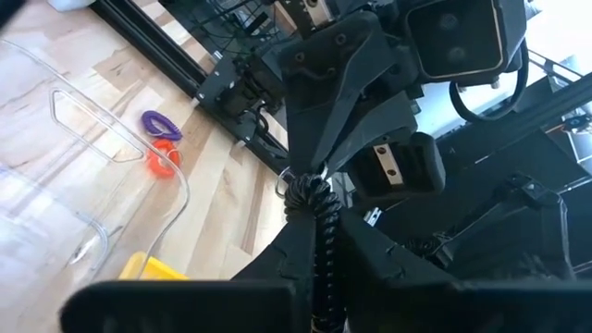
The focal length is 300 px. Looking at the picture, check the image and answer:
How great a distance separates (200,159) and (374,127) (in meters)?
0.350

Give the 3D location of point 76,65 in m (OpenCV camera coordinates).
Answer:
(-0.271, -0.128, 0.362)

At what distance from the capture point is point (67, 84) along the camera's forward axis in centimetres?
33.8

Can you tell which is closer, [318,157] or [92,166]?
[318,157]

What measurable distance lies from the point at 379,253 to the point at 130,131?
38.7 cm

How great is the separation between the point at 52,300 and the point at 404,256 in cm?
27.9

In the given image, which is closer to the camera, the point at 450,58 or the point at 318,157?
the point at 318,157

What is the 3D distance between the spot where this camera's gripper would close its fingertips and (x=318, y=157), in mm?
28

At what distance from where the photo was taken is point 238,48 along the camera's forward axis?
259.3 cm

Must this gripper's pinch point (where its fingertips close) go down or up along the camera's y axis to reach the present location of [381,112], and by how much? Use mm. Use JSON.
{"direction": "up", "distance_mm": 49}

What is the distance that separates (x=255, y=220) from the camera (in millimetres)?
477

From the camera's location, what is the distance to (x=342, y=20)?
0.140 metres

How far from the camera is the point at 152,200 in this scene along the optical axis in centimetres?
34.7

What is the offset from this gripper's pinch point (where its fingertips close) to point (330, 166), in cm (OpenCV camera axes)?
(0.4, -2.0, 2.3)

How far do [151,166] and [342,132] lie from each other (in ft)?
1.001

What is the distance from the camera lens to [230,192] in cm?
46.6

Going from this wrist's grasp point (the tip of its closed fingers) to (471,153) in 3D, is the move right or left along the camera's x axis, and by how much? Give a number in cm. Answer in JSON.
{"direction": "right", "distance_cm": 31.6}

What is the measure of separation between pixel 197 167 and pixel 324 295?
383mm

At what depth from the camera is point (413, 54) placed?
160 mm

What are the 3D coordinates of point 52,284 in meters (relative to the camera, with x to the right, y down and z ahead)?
(-0.194, 0.091, 0.233)

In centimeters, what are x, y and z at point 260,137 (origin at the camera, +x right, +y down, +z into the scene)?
(-7.4, -6.3, 58.9)

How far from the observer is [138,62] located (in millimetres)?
455

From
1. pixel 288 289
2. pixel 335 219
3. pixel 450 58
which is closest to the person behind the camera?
pixel 288 289

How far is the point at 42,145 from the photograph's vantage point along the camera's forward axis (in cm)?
28.2

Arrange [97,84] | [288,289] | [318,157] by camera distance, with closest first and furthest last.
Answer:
[288,289] < [318,157] < [97,84]

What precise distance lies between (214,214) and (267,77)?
0.234 m
